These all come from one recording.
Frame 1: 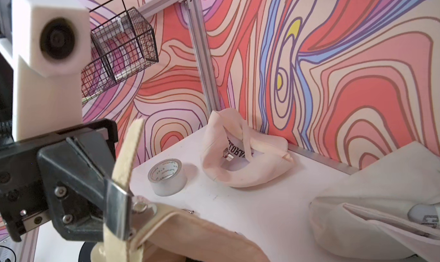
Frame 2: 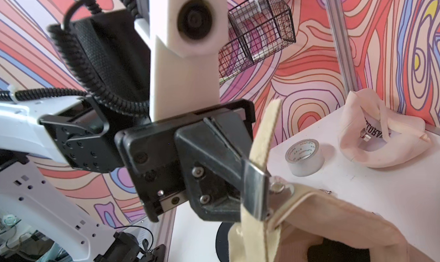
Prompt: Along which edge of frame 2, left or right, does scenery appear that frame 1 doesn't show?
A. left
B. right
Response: A

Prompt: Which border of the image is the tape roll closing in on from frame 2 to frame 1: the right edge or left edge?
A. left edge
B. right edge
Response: A

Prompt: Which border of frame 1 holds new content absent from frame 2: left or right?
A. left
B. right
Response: B

